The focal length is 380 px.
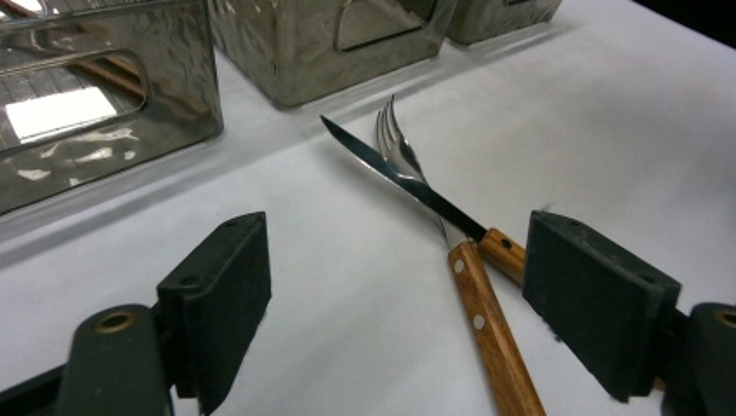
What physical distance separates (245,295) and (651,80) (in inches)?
16.25

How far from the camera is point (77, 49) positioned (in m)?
0.131

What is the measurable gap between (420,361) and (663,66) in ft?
1.316

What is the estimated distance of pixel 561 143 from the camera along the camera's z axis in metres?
0.259

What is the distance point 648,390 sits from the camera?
0.069 m

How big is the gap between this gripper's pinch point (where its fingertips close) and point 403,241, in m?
0.074

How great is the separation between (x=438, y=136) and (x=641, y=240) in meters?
0.132

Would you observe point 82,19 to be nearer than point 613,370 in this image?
No

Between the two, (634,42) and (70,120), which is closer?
(70,120)

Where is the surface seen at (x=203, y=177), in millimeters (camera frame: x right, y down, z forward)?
(-82, -15, 189)

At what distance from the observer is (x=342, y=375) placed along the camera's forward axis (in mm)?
144

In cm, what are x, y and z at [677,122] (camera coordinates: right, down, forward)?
(25.3, -7.1, 30.5)

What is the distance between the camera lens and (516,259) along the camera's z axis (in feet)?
0.563

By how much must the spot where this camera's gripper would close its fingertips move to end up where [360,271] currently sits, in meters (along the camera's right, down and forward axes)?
(-0.013, 0.021, 0.059)

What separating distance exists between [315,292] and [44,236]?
0.115m

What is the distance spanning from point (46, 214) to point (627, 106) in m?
0.391

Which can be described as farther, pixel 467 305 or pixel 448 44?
pixel 448 44

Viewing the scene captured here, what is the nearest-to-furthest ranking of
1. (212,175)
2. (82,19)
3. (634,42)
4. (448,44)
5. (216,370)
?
1. (216,370)
2. (82,19)
3. (212,175)
4. (448,44)
5. (634,42)

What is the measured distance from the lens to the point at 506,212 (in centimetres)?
21.0

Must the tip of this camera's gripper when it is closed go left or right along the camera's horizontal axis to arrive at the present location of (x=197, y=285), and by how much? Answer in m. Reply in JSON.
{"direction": "left", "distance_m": 0.039}

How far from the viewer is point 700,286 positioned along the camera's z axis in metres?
0.202

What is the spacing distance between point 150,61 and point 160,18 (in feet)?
0.060

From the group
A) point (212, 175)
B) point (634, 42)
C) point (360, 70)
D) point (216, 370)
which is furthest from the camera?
point (634, 42)

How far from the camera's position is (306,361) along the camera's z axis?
14.5 cm

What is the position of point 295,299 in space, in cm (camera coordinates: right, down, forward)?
(-3.0, 3.8, 15.9)

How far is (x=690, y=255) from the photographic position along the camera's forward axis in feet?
0.705

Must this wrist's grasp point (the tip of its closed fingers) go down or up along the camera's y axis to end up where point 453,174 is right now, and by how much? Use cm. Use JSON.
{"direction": "up", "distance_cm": 2.8}
